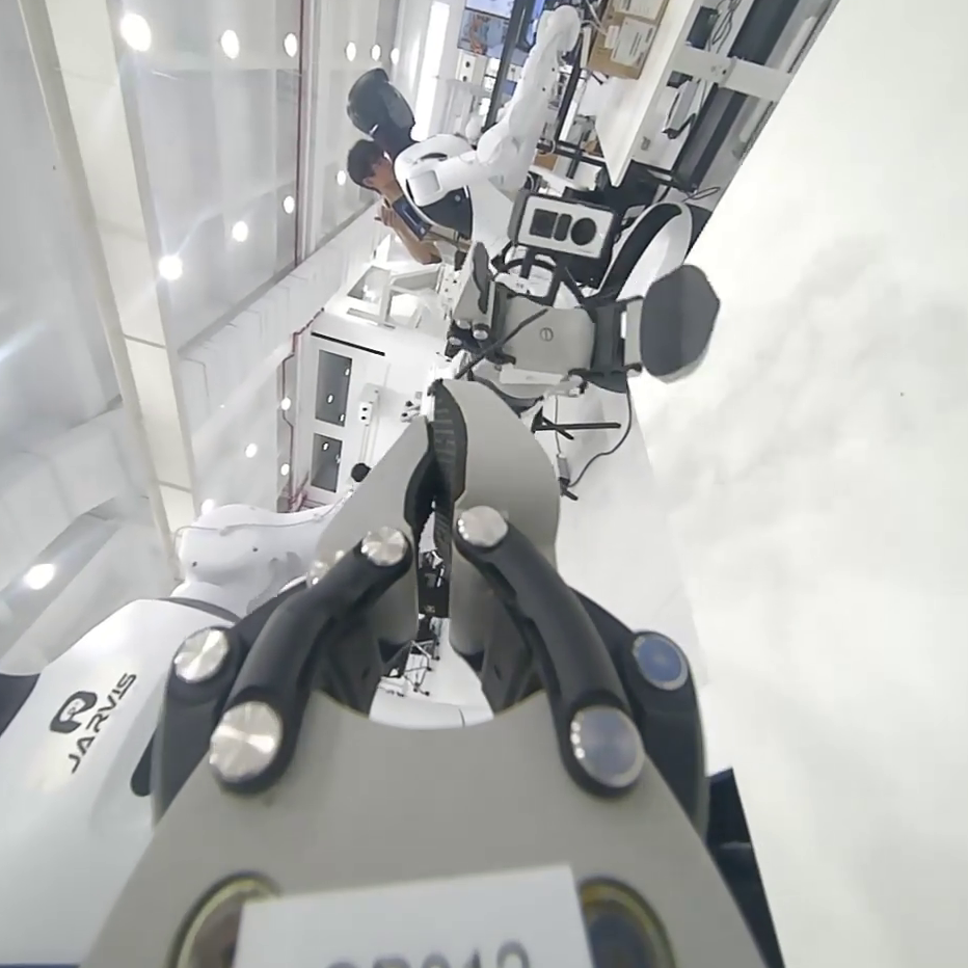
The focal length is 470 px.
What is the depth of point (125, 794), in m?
0.348
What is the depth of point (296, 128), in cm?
505.5
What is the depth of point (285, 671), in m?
0.065
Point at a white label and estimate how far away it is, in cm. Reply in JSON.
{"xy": [511, 933], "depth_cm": 4.4}
